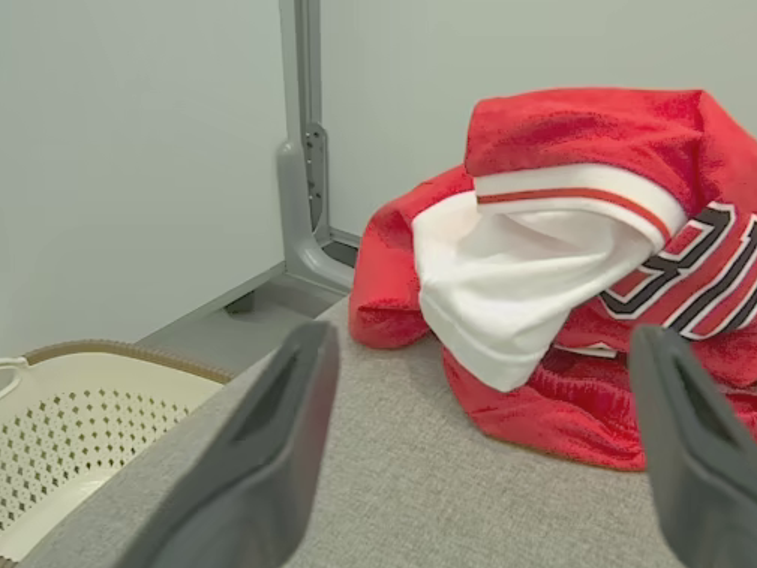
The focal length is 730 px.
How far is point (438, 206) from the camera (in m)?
0.324
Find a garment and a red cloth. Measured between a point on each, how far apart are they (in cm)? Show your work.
Garment: pixel (618, 215), depth ~ 25.0 cm
Red cloth: pixel (744, 282), depth ~ 26.4 cm
Offset across the image ~ 5.3 cm
Depth offset = 26.4 - 25.0 = 1.4 cm
Total distance = sqrt(offset across the image**2 + depth offset**2) = sqrt(5.3**2 + 1.4**2) = 5.5 cm
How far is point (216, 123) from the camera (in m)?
0.830
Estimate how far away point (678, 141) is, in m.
0.251
